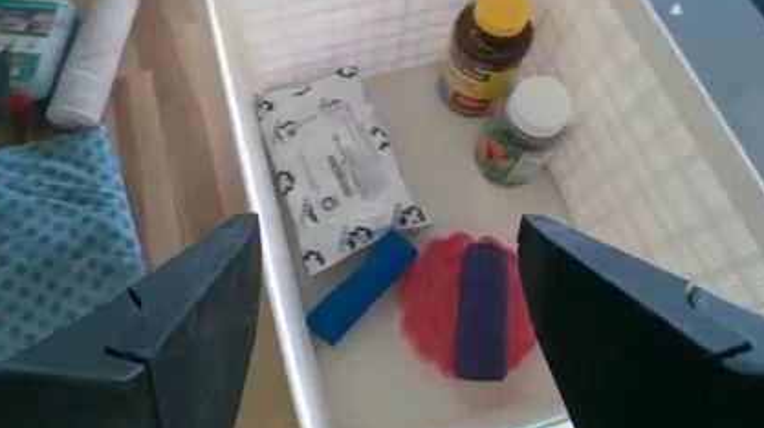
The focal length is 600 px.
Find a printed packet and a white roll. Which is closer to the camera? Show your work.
Printed packet: pixel (332, 161), depth ≈ 53.9 cm
White roll: pixel (96, 52), depth ≈ 59.9 cm
Depths: 53.9 < 59.9
Answer: printed packet
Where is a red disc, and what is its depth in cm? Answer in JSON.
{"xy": [433, 300], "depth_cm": 50.6}
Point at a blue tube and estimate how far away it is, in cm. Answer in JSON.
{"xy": [360, 288], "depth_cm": 51.4}
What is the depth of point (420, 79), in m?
0.63
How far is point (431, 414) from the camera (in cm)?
48.6
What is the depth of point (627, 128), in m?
0.46
